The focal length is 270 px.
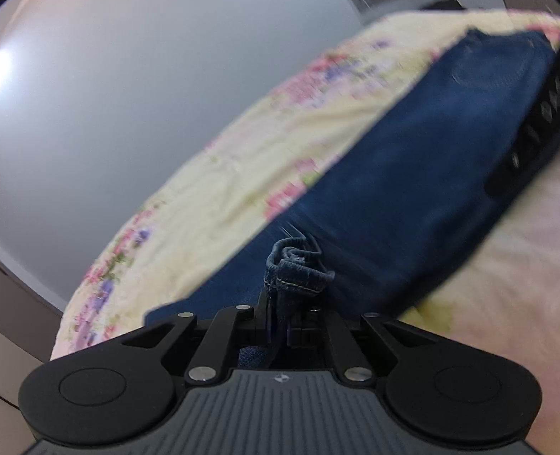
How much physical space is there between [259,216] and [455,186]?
0.764ft

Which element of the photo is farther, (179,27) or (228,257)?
(179,27)

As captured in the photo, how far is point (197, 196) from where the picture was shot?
0.515 m

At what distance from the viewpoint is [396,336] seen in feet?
0.268

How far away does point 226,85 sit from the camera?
1.586 metres

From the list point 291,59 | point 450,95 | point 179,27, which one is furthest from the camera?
point 291,59

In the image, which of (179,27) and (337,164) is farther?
(179,27)

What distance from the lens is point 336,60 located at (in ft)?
2.068

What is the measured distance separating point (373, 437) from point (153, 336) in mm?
74

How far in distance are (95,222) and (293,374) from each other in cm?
231.6

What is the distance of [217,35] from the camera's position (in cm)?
138.8

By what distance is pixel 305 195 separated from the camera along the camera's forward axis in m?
0.308

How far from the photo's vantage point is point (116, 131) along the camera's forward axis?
152.4 centimetres

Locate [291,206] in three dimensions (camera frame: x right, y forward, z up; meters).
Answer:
(0.013, 0.307, 0.025)

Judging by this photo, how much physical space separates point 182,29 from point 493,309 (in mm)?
1969

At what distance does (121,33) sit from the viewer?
46.48 inches

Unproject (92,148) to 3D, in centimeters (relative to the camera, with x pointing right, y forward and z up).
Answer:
(-137.7, 152.0, 58.8)
